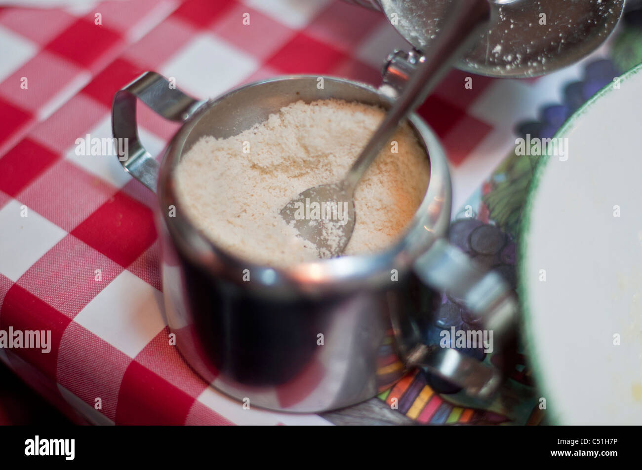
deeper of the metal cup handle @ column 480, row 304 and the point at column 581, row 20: the point at column 581, row 20
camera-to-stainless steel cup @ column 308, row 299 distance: 8.7 inches
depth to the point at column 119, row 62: 13.2 inches
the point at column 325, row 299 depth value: 8.7 inches
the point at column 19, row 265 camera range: 11.1 inches
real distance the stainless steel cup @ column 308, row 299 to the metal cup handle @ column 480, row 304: 1.7 inches
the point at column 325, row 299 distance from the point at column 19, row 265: 4.5 inches
